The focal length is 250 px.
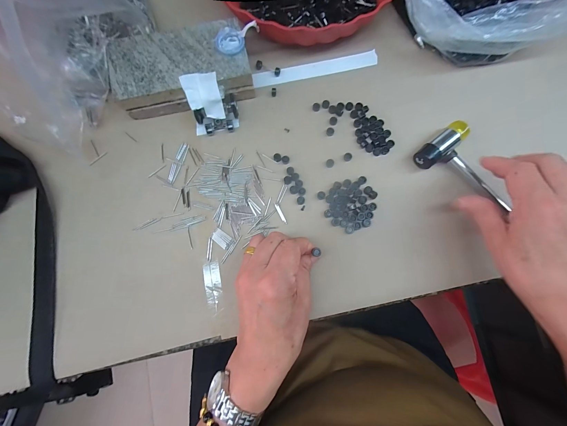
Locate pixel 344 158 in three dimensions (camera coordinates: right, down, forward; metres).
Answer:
(0.070, -0.064, 0.292)

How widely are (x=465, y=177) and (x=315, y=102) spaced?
0.623 ft

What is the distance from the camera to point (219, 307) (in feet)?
0.86

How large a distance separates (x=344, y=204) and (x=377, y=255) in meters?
0.07

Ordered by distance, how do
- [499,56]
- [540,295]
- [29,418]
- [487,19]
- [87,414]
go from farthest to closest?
1. [87,414]
2. [29,418]
3. [499,56]
4. [487,19]
5. [540,295]

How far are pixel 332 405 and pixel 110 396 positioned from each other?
1.20 metres

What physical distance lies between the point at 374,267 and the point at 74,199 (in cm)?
34.2

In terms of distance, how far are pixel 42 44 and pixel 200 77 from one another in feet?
0.51

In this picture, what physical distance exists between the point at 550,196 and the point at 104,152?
429 mm

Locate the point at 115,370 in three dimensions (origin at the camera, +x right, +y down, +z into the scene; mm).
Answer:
(-672, 629, 1007)

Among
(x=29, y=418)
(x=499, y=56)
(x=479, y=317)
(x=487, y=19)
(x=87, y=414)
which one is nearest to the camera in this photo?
(x=487, y=19)

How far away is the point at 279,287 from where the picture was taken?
0.20m

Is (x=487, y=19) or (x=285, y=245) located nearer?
(x=285, y=245)

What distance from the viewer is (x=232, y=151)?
29.4 centimetres

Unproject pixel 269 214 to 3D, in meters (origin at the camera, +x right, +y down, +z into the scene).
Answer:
(-0.016, 0.002, 0.281)

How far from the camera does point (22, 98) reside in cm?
22.1

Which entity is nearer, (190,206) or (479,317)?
(190,206)

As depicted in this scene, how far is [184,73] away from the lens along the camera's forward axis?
0.893 ft

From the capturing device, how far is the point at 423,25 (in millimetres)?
278

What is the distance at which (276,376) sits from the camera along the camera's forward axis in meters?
0.21

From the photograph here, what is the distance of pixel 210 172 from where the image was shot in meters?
0.29

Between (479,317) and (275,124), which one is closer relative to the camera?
(275,124)

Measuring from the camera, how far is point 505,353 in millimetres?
442
